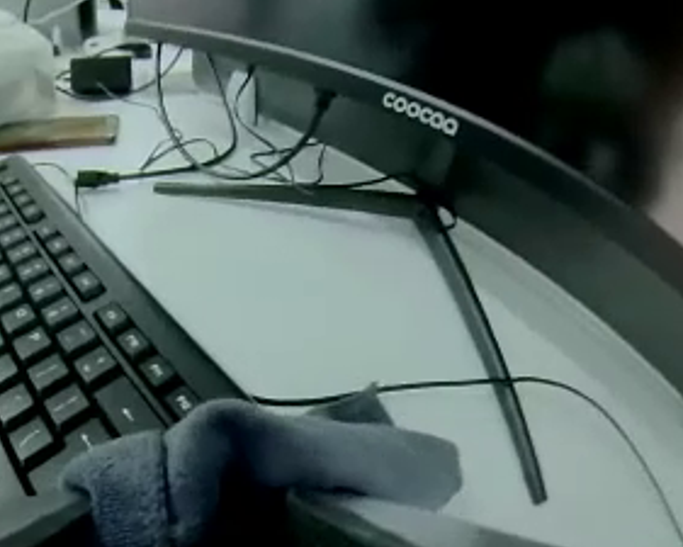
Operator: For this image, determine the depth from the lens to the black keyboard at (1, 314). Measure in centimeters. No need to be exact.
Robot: 12 centimeters
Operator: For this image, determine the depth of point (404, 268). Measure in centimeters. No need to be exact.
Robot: 27 centimeters
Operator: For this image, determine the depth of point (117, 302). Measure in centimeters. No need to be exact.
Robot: 15 centimeters
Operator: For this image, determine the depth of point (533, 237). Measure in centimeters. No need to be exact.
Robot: 31 centimeters
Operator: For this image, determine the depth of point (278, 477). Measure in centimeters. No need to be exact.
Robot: 9 centimeters
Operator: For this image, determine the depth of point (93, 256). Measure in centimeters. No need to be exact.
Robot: 17 centimeters
